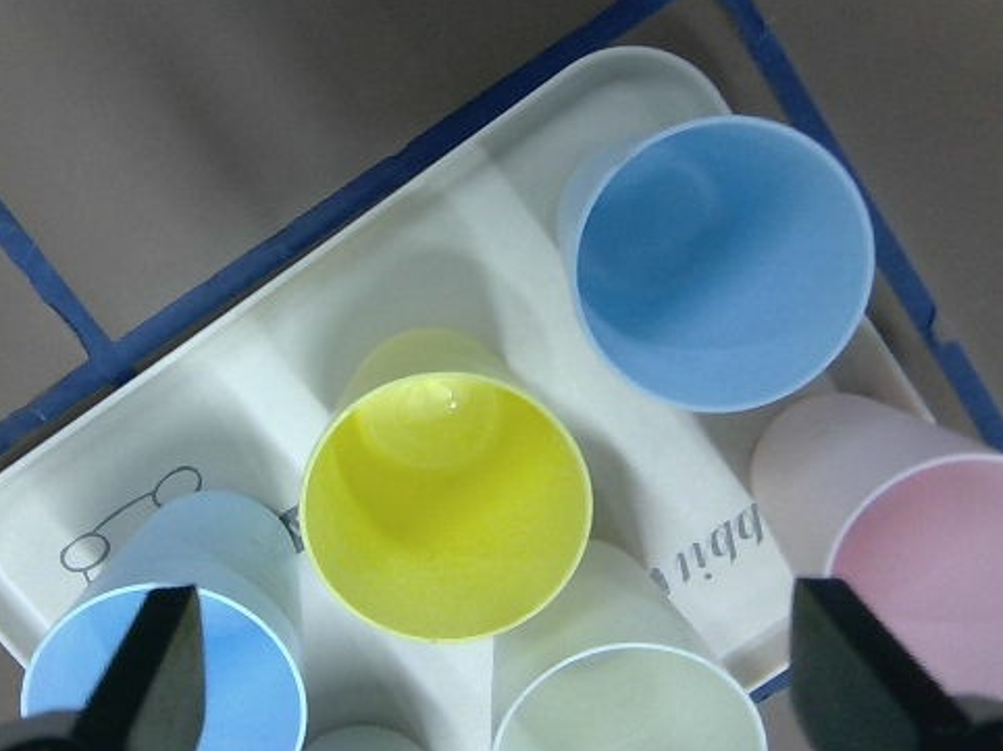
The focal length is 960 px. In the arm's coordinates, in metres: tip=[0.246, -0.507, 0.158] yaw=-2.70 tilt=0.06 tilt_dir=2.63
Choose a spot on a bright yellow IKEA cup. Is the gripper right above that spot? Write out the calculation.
Bright yellow IKEA cup: at (446, 510)
Going straight down, the gripper lands at: (438, 345)
Offset right in the image ~ 0.000 m
Offset up in the image ~ -0.047 m
Image right, in the arm's axes = (cos(yaw), sin(yaw)) = (cos(-2.70), sin(-2.70)) = (-0.904, -0.427)
Image up, in the arm's axes = (-sin(yaw), cos(yaw)) = (0.427, -0.904)
Move = offset right * image right + offset up * image up = 0.000 * (-0.904, -0.427) + (-0.047) * (0.427, -0.904) = (-0.020, 0.042) m
Goal = tip + move = (0.246, -0.507) + (-0.020, 0.042) = (0.226, -0.465) m
Distance to move = sqrt((-0.020)**2 + 0.042**2) = 0.047 m
Lined up (within 0.02 m)? 0.047 >= 0.02, so no
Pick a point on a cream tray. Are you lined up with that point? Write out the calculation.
Cream tray: at (17, 527)
Going straight down, the gripper lands at: (438, 345)
Offset right in the image ~ -0.149 m
Offset up in the image ~ -0.060 m
Image right, in the arm's axes = (cos(yaw), sin(yaw)) = (cos(-2.70), sin(-2.70)) = (-0.904, -0.427)
Image up, in the arm's axes = (-sin(yaw), cos(yaw)) = (0.427, -0.904)
Move = offset right * image right + offset up * image up = -0.149 * (-0.904, -0.427) + (-0.060) * (0.427, -0.904) = (0.109, 0.118) m
Goal = tip + move = (0.246, -0.507) + (0.109, 0.118) = (0.355, -0.389) m
Distance to move = sqrt(0.109**2 + 0.118**2) = 0.161 m
Lined up (within 0.02 m)? 0.161 >= 0.02, so no
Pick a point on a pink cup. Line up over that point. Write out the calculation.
Pink cup: at (929, 554)
Going straight down, the gripper lands at: (438, 345)
Offset right in the image ~ 0.151 m
Offset up in the image ~ -0.062 m
Image right, in the arm's axes = (cos(yaw), sin(yaw)) = (cos(-2.70), sin(-2.70)) = (-0.904, -0.427)
Image up, in the arm's axes = (-sin(yaw), cos(yaw)) = (0.427, -0.904)
Move = offset right * image right + offset up * image up = 0.151 * (-0.904, -0.427) + (-0.062) * (0.427, -0.904) = (-0.163, -0.008) m
Goal = tip + move = (0.246, -0.507) + (-0.163, -0.008) = (0.083, -0.515) m
Distance to move = sqrt((-0.163)**2 + (-0.008)**2) = 0.163 m
Lined up already (within 0.02 m)? 0.163 >= 0.02, so no
